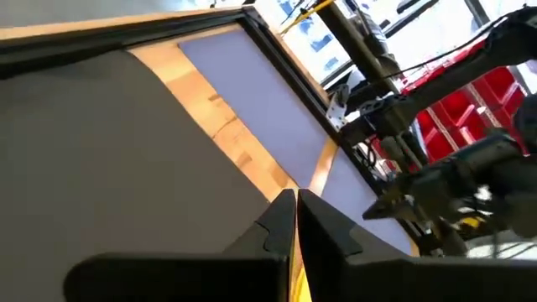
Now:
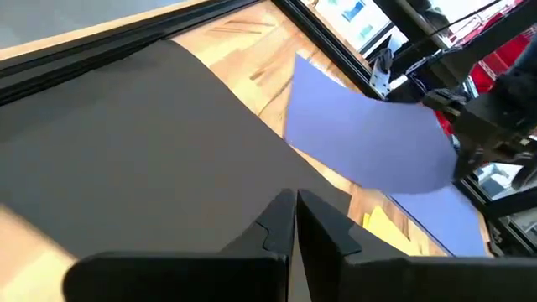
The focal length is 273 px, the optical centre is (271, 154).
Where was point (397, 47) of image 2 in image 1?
[355, 83]
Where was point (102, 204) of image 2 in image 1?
[18, 222]
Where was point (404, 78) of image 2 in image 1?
[358, 114]
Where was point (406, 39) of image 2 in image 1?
[363, 78]
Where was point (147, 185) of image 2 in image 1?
[77, 203]
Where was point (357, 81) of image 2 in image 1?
[314, 112]
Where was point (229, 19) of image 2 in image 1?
[193, 38]
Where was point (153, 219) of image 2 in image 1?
[79, 241]
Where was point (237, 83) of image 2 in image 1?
[194, 103]
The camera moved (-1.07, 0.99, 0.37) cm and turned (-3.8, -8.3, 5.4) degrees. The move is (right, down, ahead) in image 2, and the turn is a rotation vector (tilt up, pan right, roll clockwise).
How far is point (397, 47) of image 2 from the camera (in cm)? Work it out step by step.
In image 1: (355, 83)
Lens distortion: small
With the camera's turn undone = (355, 83) rotated by (3.8, 8.3, -5.4) degrees = (394, 48)
Disparity in x = 394 − 397 = -3 px, too small to triangulate
Depth by eye ≈ 85.7 cm
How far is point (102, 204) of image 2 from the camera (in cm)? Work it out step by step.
In image 1: (18, 222)
Lens distortion: small
With the camera's turn undone = (18, 222) rotated by (3.8, 8.3, -5.4) degrees = (92, 216)
Disparity in y = 216 − 204 = 12 px
Pixels from centre = 216 − 154 = 62 px
Depth = (focal length × move down − pixels from centre × move ahead) / disparity = (273 × 0.99 − 62 × 0.37) / 12 = (270.27 − 22.94) / 12 = 247.33 / 12 = 20.6 cm
